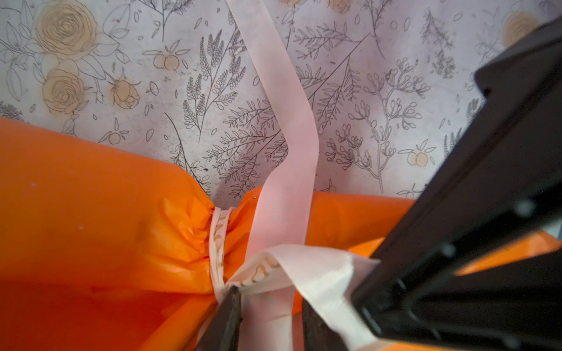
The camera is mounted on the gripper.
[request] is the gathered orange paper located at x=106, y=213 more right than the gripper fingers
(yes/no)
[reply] no
